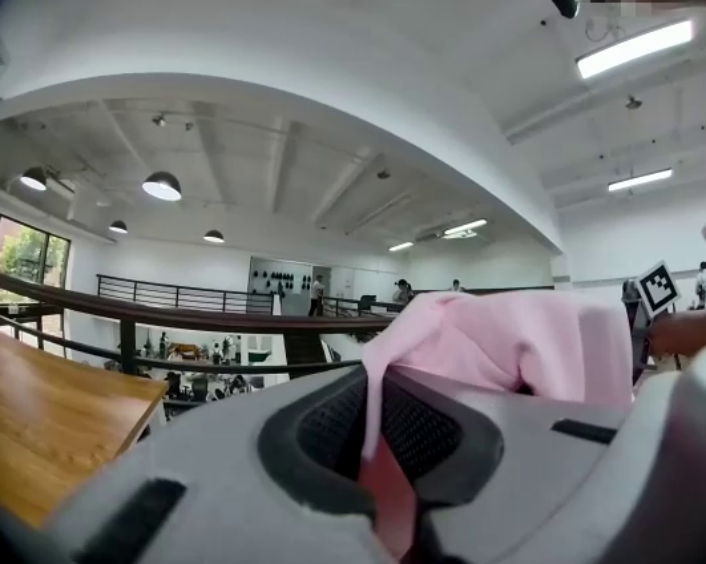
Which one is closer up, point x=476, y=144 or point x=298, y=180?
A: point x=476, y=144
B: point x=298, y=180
A
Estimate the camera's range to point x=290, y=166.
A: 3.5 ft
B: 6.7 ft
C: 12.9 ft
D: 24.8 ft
C
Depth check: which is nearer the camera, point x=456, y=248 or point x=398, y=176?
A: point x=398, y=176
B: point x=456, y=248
A
